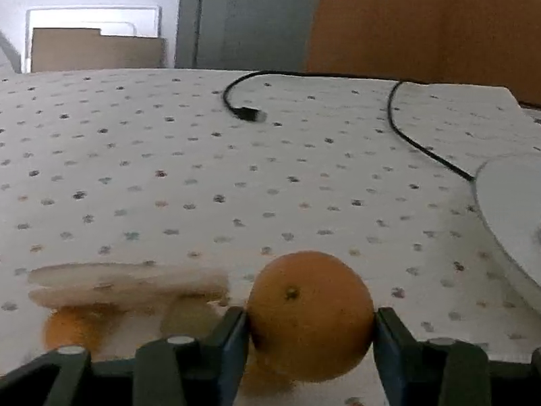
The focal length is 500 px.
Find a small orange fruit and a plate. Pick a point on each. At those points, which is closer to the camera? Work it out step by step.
Small orange fruit: at (309, 308), depth ≈ 13.8 cm
Plate: at (519, 189), depth ≈ 33.4 cm
Depths: 13.8 < 33.4
Closer: small orange fruit
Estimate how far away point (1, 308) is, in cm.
20.1
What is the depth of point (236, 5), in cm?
155.7
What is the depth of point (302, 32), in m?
1.67
